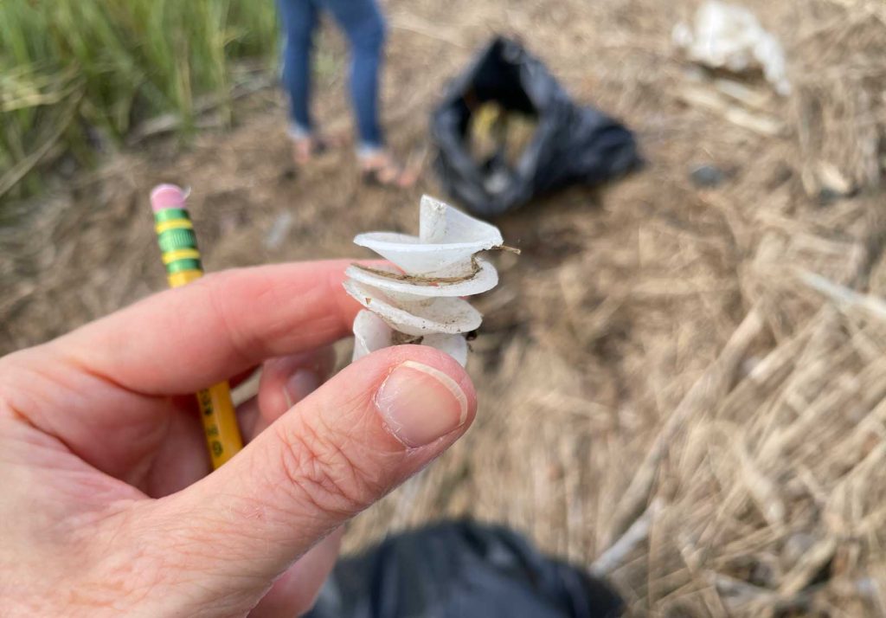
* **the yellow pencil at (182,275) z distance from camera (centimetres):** 17.3
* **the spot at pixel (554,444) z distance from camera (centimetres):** 24.7
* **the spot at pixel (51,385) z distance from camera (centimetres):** 15.4
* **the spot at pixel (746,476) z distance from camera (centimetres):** 21.9
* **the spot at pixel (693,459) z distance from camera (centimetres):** 22.8
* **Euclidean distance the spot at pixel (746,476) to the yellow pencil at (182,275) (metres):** 0.169
